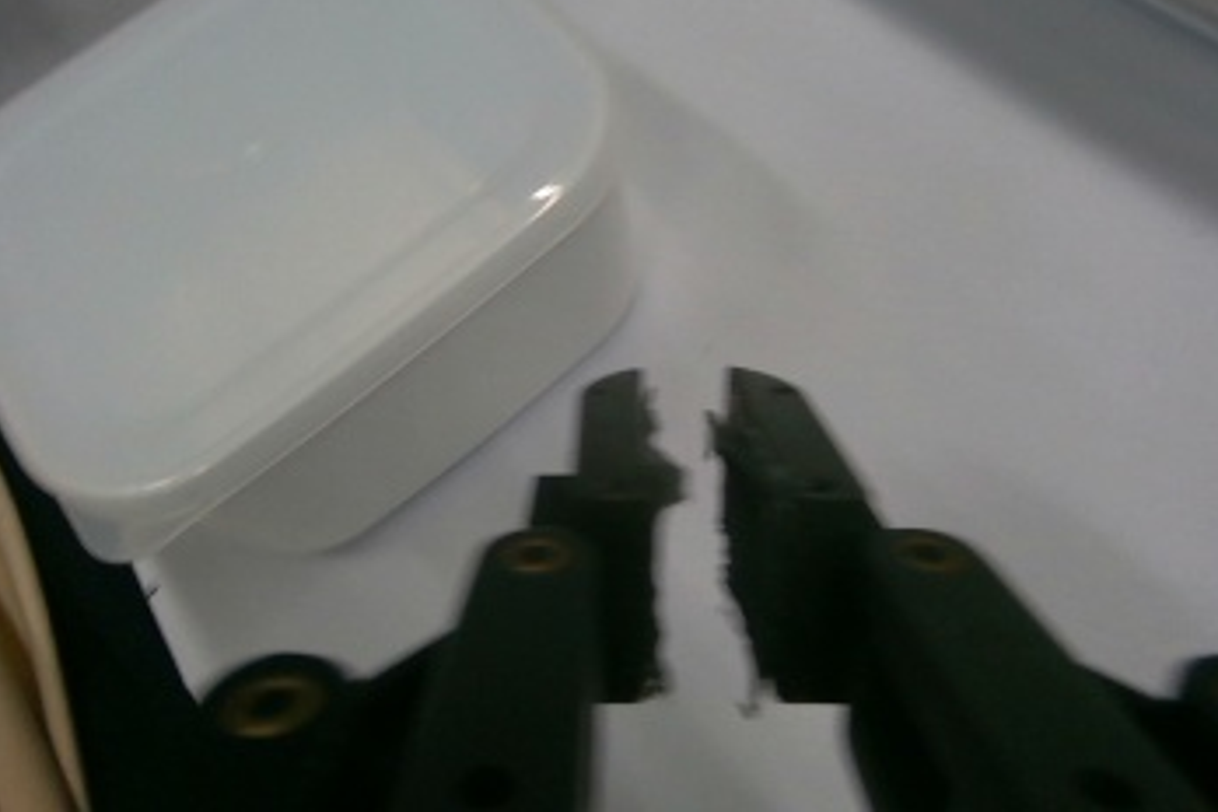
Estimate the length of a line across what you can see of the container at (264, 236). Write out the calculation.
True size ≈ 12.2 cm
Edges: (12, 435), (578, 49)
Apparent size = sqrt((578 - 12)^2 + (435 - 49)^2) = 685 px
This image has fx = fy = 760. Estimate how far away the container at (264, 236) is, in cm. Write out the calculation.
Distance = focal length * true size / apparent size = 760 * 12.2 / 685 = 13.5 cm
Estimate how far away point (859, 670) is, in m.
0.071
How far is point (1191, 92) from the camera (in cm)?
19.4
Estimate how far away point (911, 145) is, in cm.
20.2
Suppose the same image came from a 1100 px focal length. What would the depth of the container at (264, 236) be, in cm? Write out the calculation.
Distance = focal length * true size / apparent size = 1100 * 12.2 / 685 = 19.6 cm
